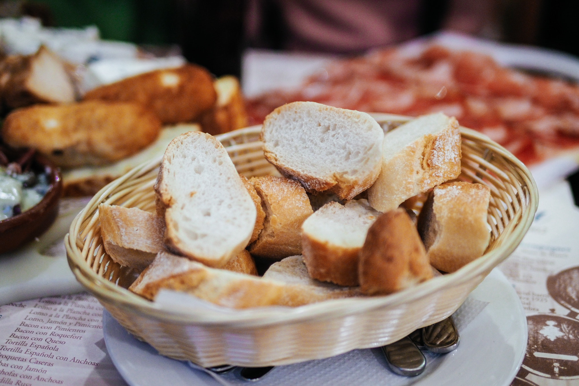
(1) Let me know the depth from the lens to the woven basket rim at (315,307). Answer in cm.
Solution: Approximately 27.0 cm.
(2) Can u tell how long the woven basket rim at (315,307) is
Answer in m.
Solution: About 0.228 m, I think.
